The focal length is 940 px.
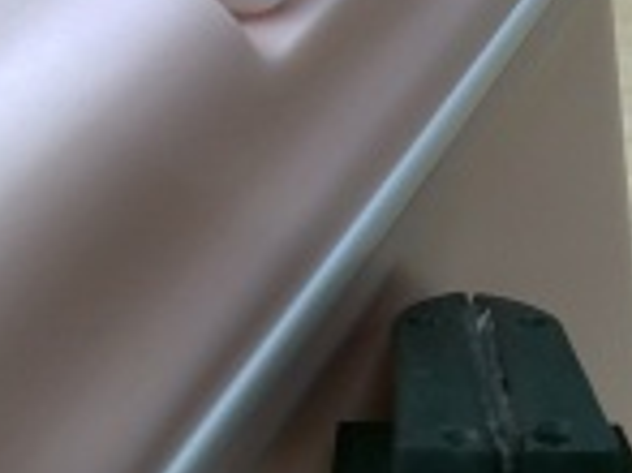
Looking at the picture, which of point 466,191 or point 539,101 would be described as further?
point 539,101

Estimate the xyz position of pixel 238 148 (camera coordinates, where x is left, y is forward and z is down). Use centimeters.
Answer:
(0.7, 8.4, -0.8)

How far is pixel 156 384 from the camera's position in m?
0.08

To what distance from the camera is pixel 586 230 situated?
0.17m

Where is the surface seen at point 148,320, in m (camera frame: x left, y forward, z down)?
(0.013, 0.077, 0.007)

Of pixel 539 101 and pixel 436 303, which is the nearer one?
pixel 436 303

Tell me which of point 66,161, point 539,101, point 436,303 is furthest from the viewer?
point 539,101

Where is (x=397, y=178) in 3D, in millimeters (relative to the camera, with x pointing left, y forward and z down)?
(-9, 96, -6)

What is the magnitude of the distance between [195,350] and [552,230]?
0.295ft

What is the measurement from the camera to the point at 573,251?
0.17 m

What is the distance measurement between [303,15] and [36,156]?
3.0cm

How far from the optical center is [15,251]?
0.231 ft

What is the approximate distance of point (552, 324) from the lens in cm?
9.5

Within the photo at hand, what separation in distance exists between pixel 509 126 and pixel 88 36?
6.0cm

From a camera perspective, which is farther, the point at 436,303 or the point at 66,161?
the point at 436,303

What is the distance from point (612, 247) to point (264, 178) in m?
0.12

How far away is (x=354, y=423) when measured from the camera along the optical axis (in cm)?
9.2

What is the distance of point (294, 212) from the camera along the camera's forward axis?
3.42 inches

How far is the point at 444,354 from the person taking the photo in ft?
0.29

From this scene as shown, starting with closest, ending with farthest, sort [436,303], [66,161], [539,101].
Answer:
[66,161] → [436,303] → [539,101]

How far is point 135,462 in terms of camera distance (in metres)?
0.07
